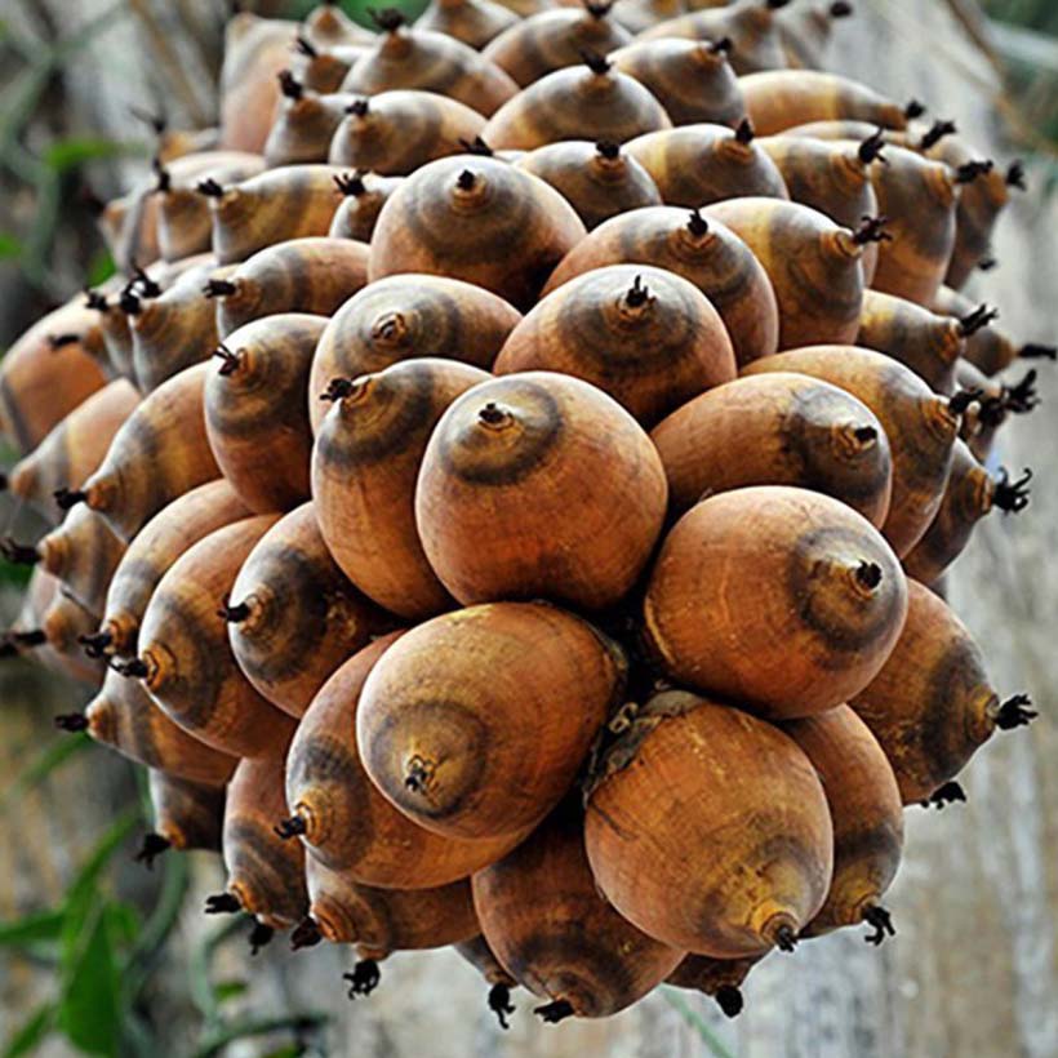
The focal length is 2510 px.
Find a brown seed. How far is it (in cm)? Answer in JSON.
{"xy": [711, 831], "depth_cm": 48.2}
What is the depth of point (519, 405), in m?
0.50
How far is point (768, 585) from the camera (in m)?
0.49
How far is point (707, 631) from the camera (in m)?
0.50
